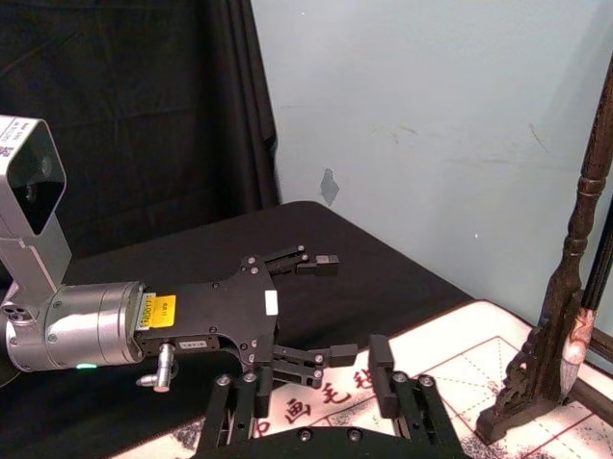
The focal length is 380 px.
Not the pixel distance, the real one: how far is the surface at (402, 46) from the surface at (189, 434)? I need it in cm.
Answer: 46cm
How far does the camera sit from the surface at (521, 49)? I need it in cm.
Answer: 32cm
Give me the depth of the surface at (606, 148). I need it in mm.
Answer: 203mm
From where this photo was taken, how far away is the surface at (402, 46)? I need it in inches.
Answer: 17in
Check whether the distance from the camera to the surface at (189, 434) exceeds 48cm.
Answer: no
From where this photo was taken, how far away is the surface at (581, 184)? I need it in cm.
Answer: 22cm
